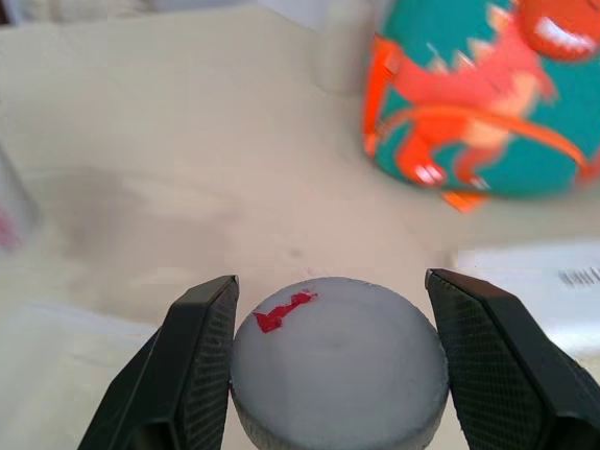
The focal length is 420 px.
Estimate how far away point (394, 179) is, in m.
0.432
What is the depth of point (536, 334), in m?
0.067
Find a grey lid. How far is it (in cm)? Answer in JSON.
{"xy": [335, 368], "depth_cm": 8.2}
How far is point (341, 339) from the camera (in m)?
0.088
